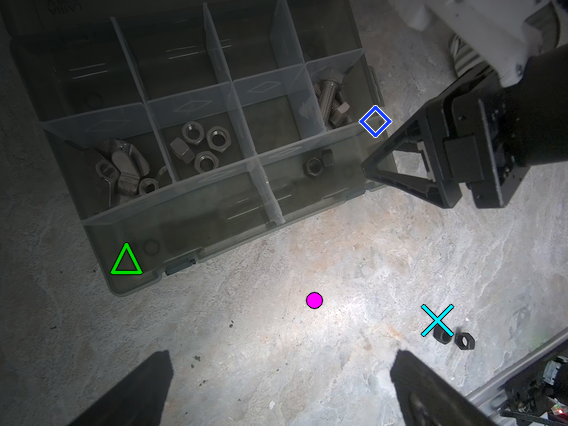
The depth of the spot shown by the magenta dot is 0.29 m.
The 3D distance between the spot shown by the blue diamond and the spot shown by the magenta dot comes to 0.20 m.
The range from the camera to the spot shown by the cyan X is 0.34 m.
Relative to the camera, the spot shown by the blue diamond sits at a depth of 0.27 m.
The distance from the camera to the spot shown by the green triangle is 0.23 m.
